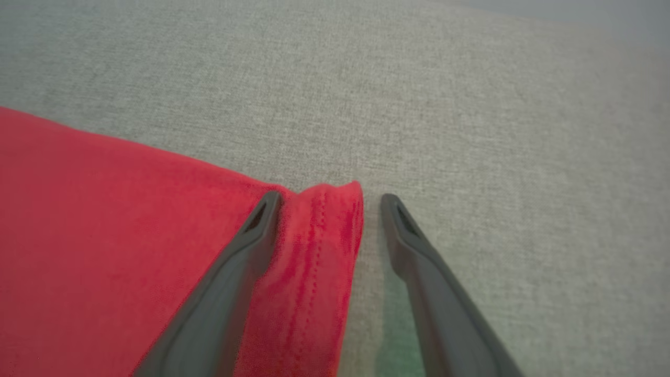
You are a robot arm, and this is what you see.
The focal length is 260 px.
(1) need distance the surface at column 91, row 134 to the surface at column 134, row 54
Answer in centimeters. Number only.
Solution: 5.5
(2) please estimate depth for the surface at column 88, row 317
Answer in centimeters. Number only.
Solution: 8.0
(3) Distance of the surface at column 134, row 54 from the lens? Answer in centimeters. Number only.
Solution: 13.6
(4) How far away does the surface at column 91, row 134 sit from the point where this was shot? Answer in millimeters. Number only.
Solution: 110
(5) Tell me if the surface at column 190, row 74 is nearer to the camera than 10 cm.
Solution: no
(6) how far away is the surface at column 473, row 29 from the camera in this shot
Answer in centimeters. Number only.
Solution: 16.8
